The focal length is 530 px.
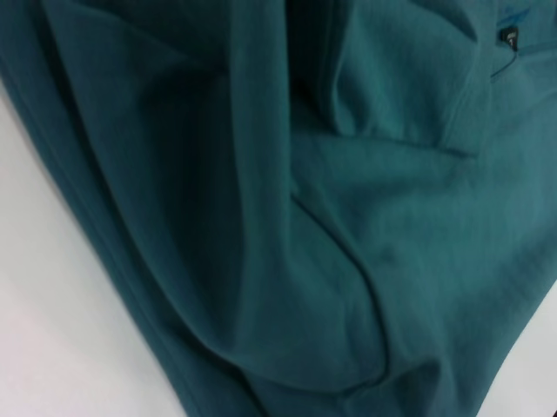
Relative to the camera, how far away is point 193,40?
0.16 meters

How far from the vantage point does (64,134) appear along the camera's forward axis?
0.14 m

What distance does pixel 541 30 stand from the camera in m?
0.33

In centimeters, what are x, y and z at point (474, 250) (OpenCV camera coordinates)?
(9.9, 1.9, 26.1)

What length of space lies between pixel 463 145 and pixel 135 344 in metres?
0.18

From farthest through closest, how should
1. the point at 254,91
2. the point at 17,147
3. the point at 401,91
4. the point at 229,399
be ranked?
1. the point at 401,91
2. the point at 229,399
3. the point at 17,147
4. the point at 254,91

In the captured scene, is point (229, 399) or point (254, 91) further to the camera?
point (229, 399)

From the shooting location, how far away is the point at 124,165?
0.15m

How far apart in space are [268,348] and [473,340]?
0.14 metres

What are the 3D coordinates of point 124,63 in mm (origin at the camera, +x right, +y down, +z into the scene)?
(-41, -41, 146)

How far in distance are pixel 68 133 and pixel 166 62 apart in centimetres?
3.4

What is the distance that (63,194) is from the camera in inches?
5.76

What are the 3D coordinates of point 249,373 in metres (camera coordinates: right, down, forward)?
(-0.007, 0.049, 0.163)

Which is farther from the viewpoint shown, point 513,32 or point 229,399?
point 513,32

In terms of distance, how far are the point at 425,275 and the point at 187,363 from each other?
11.5 cm

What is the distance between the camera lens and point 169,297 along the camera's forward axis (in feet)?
0.50

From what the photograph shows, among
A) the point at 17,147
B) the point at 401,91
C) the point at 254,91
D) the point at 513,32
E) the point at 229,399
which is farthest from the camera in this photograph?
the point at 513,32

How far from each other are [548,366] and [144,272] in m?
0.24

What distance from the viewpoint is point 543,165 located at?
1.028ft

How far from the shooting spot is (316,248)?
0.16 m

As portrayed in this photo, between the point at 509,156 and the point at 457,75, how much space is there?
0.276 ft

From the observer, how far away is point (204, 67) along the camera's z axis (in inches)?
6.33

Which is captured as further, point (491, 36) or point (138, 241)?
point (491, 36)
